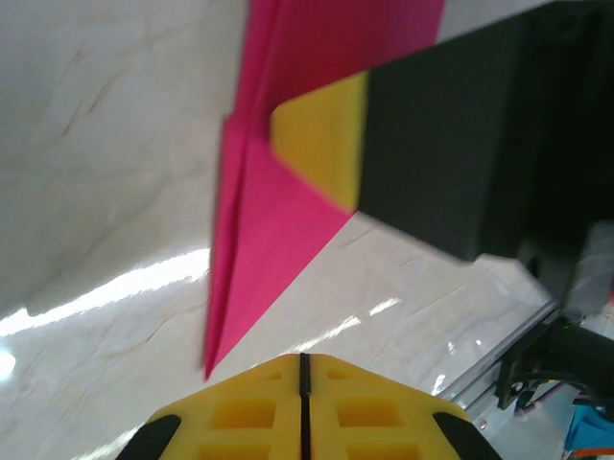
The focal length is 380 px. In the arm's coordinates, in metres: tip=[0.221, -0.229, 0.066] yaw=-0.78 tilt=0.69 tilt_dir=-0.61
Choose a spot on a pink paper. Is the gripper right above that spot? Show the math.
Pink paper: at (303, 45)
Spot straight below the gripper: (209, 293)
Gap right in the picture ≈ 0.041 m
Gap up in the picture ≈ 0.081 m
Picture right, in the arm's axes = (cos(yaw), sin(yaw)) = (cos(-0.78), sin(-0.78)) = (0.711, -0.703)
Picture up, in the arm's axes = (-sin(yaw), cos(yaw)) = (0.703, 0.711)
Move = gap right × picture right + gap up × picture up = 0.041 × (0.711, -0.703) + 0.081 × (0.703, 0.711) = (0.086, 0.029) m
Goal = tip + move = (0.221, -0.229) + (0.086, 0.029) = (0.307, -0.200) m
Length of the move = √(0.086² + 0.029²) = 0.091 m
Lined up (within 0.02 m)? 0.091 ≥ 0.02, so no
